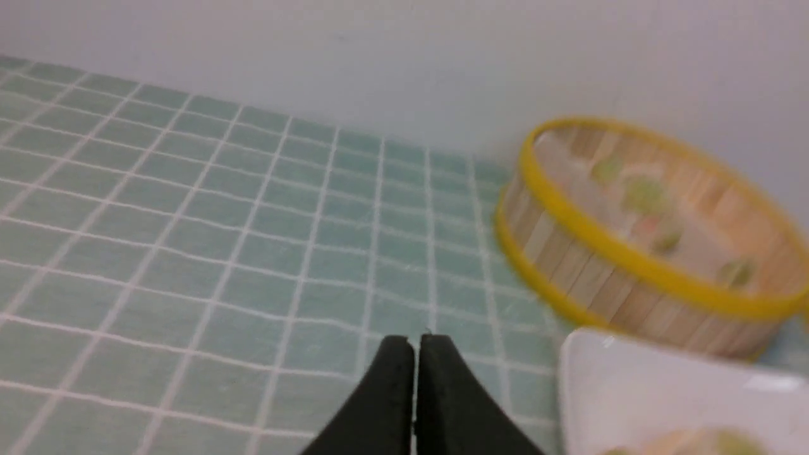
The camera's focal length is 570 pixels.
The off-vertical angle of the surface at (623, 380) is 71 degrees.
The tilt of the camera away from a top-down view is 58 degrees.
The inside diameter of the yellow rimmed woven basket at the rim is 25.2 cm.
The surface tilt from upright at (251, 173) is 90 degrees.
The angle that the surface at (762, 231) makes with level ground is 86 degrees.
